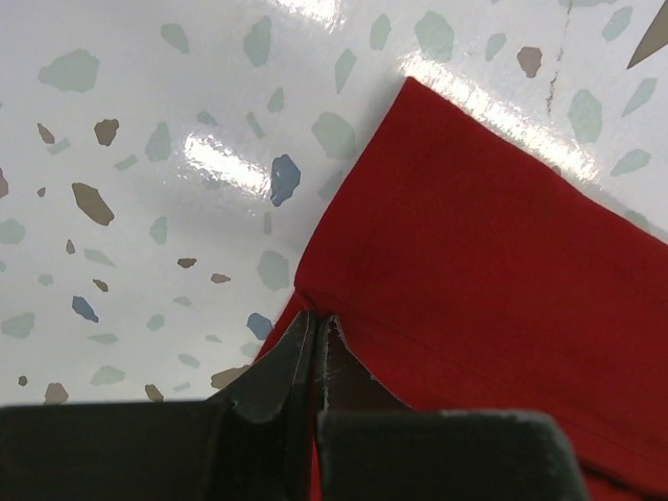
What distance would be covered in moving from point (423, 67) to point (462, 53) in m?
0.015

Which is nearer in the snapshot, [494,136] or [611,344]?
[494,136]

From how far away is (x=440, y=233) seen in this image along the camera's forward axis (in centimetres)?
17.2

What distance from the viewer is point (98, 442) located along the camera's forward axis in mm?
31

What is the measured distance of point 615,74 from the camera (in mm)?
149

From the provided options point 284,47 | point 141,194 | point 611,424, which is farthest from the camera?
point 611,424

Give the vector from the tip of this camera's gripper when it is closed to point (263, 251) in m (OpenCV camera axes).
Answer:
(-0.026, -0.026, 0.034)

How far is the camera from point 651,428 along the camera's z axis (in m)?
0.210

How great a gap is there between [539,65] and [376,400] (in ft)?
0.456

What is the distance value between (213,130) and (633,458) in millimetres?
272

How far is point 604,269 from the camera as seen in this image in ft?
0.581

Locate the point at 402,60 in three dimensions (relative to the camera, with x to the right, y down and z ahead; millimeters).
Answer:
(23, -72, 150)

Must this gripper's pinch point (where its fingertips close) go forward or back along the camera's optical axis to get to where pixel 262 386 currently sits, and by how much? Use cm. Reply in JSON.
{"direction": "back", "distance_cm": 6.6}

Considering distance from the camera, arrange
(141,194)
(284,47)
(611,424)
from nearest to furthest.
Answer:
1. (284,47)
2. (141,194)
3. (611,424)

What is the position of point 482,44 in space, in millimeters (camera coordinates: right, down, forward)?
(52, -76, 147)

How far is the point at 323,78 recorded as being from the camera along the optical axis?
153 millimetres

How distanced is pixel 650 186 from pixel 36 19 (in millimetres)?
246

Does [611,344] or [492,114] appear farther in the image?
[611,344]

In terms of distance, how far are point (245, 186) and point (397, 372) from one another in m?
0.114

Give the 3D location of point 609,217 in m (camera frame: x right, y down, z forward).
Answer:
(0.111, -0.015, 0.166)

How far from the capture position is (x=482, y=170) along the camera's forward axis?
0.161m

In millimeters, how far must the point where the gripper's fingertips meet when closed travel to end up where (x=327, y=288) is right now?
36

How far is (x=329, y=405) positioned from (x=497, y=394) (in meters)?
0.161

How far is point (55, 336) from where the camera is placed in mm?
204

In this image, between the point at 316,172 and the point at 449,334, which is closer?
the point at 316,172

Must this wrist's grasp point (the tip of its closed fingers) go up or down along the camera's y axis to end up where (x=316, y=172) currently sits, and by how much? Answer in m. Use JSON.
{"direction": "up", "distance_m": 0.058}

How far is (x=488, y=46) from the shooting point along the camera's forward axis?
5.78 inches
